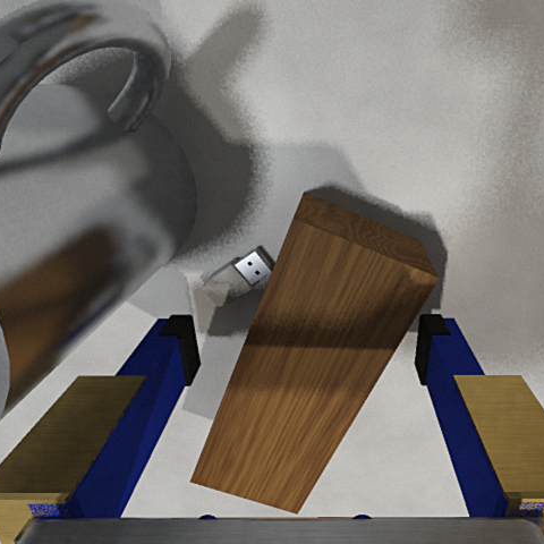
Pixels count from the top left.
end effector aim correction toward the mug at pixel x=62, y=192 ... 52 mm left / 77 mm up
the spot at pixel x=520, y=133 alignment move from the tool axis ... 83 mm right / 84 mm up
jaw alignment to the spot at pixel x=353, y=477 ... 24 mm right / 112 mm down
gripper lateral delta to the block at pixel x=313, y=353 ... 4 mm right
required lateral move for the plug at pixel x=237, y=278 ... left
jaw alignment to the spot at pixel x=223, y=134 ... 32 mm left / 83 mm up
